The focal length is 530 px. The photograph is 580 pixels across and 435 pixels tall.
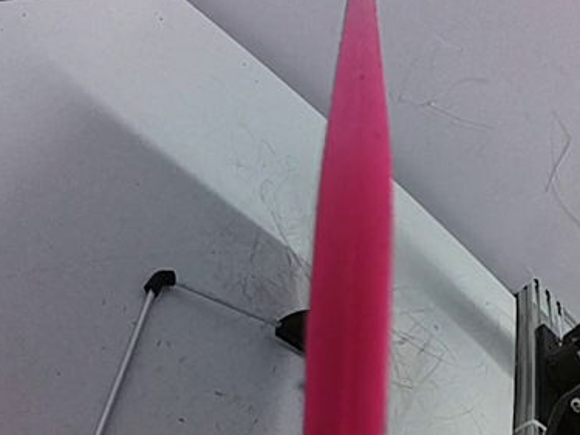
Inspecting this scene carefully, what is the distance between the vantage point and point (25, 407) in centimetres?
24.3

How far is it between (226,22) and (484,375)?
23.95 inches

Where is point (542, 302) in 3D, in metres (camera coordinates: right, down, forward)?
(0.371, 0.123, 0.708)

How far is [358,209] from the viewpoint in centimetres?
5.3

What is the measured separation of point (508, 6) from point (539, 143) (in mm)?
191

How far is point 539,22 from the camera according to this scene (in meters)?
0.60

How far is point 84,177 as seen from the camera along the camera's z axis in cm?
38.4

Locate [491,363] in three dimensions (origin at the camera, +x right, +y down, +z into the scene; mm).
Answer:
(228, 164, 552)

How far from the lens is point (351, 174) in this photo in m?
0.06

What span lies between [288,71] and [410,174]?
23.2 cm

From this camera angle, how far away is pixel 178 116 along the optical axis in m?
0.52

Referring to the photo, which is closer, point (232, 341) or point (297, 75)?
point (232, 341)

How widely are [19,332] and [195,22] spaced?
0.55m

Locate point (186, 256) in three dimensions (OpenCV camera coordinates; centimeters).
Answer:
(-7.9, 2.9, 39.4)

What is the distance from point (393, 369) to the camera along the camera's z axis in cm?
44.5

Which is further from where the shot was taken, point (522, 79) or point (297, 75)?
point (297, 75)

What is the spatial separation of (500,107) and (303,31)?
296 mm

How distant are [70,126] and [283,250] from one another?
0.22 m

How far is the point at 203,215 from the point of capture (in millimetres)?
437

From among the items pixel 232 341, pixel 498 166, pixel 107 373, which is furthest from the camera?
pixel 498 166

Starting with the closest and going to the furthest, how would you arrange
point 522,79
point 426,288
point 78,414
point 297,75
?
point 78,414, point 426,288, point 522,79, point 297,75

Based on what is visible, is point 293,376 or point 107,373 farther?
point 293,376

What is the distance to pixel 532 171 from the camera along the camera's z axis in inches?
26.72
